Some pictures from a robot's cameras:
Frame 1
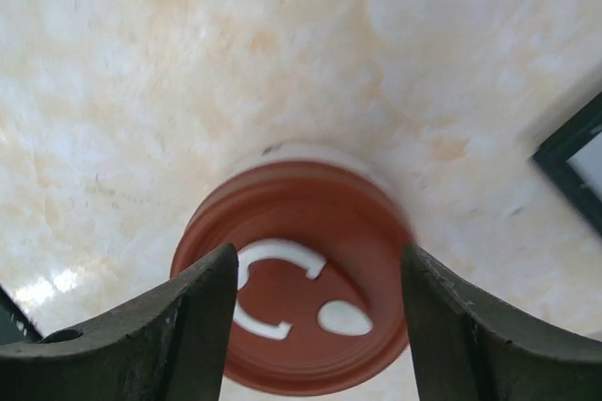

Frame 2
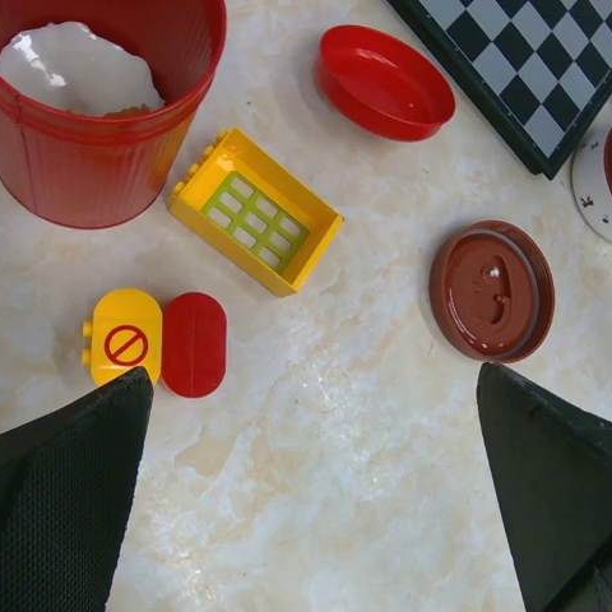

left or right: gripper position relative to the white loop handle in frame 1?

right

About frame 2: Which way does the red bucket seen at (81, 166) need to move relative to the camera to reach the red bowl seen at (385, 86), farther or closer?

farther

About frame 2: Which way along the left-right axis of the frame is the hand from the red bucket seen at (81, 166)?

right

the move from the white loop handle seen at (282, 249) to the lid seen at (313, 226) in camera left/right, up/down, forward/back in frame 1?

13 mm right, 9 mm up and 2 mm forward

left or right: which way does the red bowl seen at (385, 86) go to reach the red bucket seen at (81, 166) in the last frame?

left

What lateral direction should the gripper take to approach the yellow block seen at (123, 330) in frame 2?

left

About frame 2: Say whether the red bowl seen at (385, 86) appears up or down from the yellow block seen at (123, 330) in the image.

up

